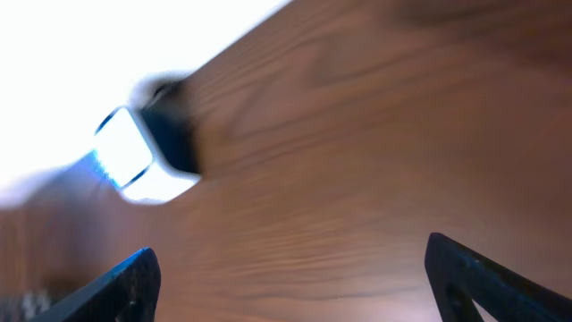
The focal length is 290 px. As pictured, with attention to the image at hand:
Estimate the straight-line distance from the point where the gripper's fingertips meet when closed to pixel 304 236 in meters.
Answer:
0.205

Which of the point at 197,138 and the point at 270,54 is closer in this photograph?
the point at 270,54

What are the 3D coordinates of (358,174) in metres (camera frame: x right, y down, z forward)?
(0.068, 0.014, 0.263)

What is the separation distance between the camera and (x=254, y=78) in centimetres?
33.5

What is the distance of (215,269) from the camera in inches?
14.54

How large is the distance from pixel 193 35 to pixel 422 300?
0.344m

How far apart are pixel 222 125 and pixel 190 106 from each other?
71 millimetres

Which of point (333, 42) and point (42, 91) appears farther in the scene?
point (42, 91)

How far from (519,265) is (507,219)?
0.102 ft

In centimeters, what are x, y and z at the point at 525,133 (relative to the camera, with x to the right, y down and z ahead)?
(16.5, -1.8, 19.5)

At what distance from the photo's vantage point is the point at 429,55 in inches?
9.05

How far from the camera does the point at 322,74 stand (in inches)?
11.21

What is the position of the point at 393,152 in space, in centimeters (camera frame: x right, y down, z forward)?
(9.3, -0.6, 24.5)

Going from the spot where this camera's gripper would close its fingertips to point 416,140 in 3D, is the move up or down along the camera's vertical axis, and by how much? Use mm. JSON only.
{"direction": "up", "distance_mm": 50}

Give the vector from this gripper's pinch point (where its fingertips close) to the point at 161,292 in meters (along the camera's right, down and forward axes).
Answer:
(-0.037, 0.006, -0.007)

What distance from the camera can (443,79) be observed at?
22.4cm

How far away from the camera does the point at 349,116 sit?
0.268 metres

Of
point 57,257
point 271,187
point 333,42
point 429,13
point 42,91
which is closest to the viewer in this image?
point 429,13

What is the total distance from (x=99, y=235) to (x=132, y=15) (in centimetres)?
45.3

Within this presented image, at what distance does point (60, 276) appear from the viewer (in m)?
0.671

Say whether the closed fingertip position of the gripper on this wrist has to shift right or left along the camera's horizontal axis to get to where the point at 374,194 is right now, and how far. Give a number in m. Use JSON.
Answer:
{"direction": "right", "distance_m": 0.080}

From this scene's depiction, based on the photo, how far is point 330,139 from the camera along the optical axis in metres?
0.279

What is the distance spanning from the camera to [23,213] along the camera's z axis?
839 mm

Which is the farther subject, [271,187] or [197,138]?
[197,138]

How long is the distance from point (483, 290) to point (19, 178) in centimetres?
88.6

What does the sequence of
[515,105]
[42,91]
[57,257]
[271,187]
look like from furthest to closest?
1. [57,257]
2. [42,91]
3. [271,187]
4. [515,105]

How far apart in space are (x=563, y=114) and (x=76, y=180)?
0.774 meters
